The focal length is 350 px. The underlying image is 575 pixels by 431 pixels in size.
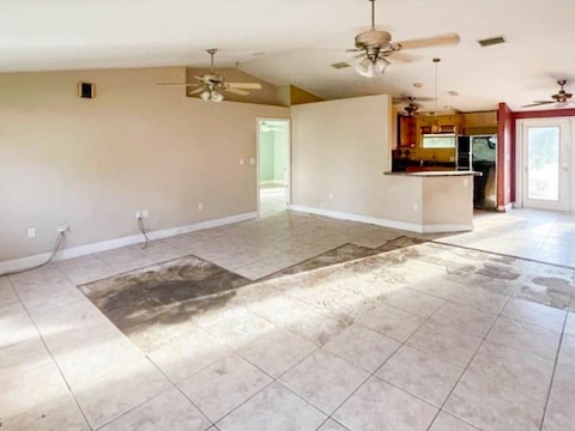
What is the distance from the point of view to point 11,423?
2.01m

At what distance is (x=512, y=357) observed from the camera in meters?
2.29

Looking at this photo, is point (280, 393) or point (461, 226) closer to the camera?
point (280, 393)

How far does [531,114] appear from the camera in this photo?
7865 millimetres

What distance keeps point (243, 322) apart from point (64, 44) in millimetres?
2801

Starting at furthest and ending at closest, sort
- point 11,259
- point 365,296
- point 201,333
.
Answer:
point 11,259, point 365,296, point 201,333

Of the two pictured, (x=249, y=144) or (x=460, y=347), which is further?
(x=249, y=144)

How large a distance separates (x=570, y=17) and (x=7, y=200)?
6808 mm

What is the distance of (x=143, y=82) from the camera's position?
565 cm

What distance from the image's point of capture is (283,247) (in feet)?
17.3

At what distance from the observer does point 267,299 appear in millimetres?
3427

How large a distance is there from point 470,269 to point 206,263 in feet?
10.7

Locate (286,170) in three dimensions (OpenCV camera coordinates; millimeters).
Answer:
(9, -1065, 8345)

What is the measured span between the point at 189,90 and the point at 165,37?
111 inches

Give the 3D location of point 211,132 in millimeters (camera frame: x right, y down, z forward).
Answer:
(-1395, -1552, 6668)

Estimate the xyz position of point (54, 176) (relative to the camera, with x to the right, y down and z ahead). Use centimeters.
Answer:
(-308, -52, 493)

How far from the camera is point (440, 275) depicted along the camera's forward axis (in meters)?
3.85

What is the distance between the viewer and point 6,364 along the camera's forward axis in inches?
101

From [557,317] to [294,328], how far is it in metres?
2.22

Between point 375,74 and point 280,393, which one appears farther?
point 375,74

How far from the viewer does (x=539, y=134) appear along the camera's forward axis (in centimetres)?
789

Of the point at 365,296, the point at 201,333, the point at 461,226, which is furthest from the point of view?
the point at 461,226

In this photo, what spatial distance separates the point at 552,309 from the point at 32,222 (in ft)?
19.6
